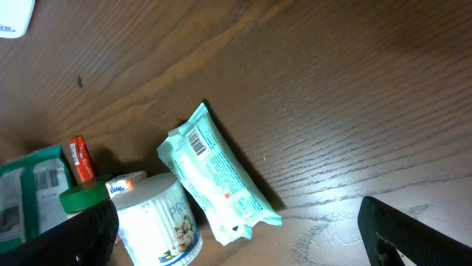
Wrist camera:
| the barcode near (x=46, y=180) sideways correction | left by 299 mm |
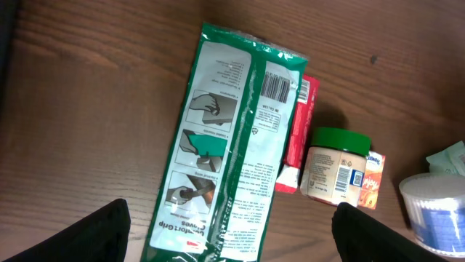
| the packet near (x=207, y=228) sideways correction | left by 29 mm |
